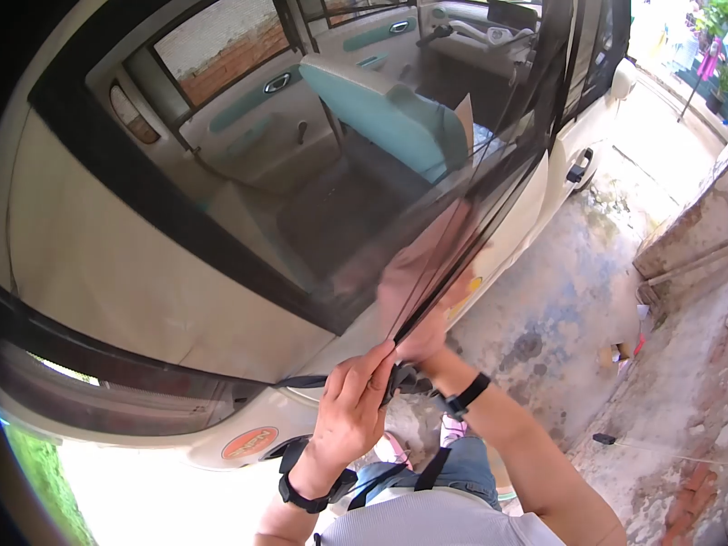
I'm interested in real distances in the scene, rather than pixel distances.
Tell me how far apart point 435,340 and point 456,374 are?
60 millimetres

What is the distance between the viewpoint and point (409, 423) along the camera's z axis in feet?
3.741

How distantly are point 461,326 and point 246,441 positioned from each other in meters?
1.117

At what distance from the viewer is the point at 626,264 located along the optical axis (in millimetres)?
1049

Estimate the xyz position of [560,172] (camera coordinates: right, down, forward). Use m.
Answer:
(0.455, -0.242, 0.512)

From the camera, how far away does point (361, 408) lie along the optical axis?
253mm

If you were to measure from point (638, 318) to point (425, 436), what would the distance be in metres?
1.284

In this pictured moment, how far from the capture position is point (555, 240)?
49.66 inches

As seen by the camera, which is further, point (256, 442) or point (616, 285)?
point (616, 285)

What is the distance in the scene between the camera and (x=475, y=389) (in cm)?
35.1

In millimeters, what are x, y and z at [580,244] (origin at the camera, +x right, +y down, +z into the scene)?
(1174, -156, 1200)

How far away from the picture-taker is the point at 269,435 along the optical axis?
42.0 centimetres

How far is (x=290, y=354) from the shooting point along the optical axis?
1.211 feet

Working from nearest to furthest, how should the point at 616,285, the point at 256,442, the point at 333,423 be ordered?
the point at 333,423 → the point at 256,442 → the point at 616,285

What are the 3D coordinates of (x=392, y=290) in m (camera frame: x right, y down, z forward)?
(0.038, 0.023, 0.372)

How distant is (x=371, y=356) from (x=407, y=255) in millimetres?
154

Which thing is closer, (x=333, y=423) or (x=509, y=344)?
(x=333, y=423)

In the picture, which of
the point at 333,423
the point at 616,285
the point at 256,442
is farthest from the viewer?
the point at 616,285

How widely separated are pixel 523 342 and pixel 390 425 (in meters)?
0.739

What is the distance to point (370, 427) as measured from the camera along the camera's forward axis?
0.252m

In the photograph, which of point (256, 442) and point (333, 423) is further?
point (256, 442)

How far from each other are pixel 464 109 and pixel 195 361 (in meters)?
0.925

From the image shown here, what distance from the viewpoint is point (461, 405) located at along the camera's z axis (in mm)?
356
